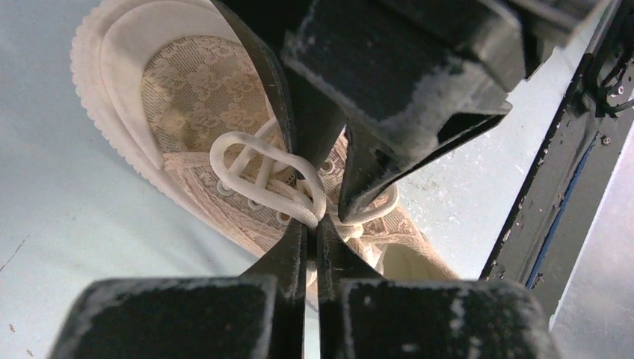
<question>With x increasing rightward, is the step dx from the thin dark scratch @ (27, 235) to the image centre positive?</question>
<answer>Yes.</answer>
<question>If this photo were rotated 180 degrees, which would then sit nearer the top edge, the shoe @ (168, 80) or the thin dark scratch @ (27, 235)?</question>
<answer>The thin dark scratch.</answer>
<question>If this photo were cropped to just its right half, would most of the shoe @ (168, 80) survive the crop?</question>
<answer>No.</answer>
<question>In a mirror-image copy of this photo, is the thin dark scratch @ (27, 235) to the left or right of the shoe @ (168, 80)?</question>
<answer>Right.</answer>
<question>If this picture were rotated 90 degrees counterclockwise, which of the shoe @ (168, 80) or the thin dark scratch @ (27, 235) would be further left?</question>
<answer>The shoe.</answer>
